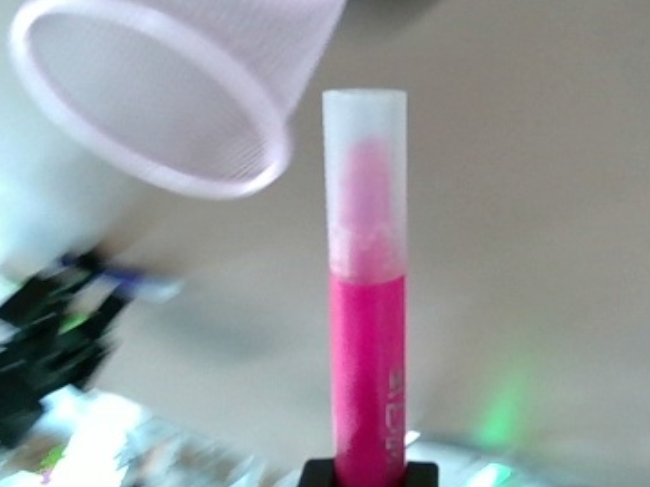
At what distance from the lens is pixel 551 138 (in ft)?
0.98

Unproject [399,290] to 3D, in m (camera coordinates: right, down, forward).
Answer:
(0.015, 0.009, 0.137)

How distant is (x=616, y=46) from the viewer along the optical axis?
0.801 feet

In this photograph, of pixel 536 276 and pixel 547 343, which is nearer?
pixel 536 276

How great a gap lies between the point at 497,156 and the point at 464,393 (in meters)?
0.35

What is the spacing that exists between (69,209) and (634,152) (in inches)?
16.64

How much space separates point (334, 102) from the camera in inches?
5.10

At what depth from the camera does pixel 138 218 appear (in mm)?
531

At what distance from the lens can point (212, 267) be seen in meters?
0.56

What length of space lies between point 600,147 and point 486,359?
0.915ft

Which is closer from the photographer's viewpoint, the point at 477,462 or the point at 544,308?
the point at 544,308

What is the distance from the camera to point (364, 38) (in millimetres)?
289

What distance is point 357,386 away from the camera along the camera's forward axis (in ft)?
0.45

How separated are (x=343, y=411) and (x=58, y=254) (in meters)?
0.57

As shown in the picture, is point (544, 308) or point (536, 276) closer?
point (536, 276)

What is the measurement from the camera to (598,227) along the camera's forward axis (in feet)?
1.11

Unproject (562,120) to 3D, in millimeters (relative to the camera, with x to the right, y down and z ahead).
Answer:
(100, -52, 286)

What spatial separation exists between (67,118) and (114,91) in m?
0.02

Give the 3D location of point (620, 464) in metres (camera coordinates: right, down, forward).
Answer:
(0.288, 0.217, 0.650)

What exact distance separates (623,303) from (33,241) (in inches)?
19.88

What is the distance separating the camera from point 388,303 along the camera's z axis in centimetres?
13.6

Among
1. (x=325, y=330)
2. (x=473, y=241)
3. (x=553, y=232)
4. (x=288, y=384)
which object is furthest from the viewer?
(x=288, y=384)

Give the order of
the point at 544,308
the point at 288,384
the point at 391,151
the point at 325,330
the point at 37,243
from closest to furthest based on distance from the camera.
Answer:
the point at 391,151, the point at 544,308, the point at 325,330, the point at 37,243, the point at 288,384
